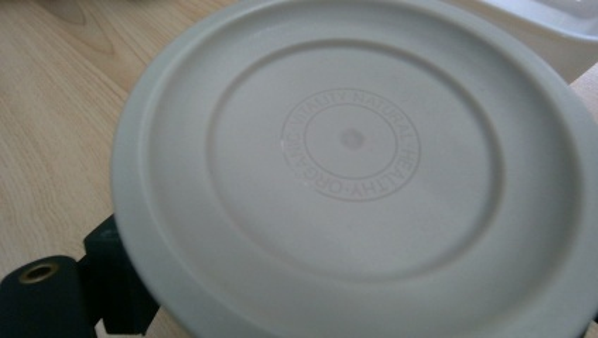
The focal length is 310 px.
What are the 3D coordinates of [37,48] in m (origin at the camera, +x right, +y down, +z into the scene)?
(-0.160, -0.074, 0.187)

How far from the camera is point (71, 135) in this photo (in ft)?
0.51

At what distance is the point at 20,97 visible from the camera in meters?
0.17

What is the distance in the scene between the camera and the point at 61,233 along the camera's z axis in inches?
5.07

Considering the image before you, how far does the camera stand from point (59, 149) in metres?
0.15

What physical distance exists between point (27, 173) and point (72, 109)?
0.133 feet

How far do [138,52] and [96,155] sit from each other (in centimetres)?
7.5

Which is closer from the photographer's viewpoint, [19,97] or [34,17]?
[19,97]

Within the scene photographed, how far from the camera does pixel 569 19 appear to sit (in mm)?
205

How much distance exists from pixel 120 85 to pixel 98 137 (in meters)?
0.04

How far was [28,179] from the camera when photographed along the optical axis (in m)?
0.14

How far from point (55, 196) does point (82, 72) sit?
0.266 feet

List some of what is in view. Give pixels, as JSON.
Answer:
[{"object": "embossed lid", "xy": [350, 141]}]

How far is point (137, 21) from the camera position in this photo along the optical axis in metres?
0.20

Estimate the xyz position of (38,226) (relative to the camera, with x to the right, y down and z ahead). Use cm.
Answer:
(-11.1, 2.5, 13.0)

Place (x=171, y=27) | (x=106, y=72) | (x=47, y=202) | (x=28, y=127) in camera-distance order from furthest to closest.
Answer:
(x=171, y=27), (x=106, y=72), (x=28, y=127), (x=47, y=202)

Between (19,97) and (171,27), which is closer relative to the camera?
(19,97)

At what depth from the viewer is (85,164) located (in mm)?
146
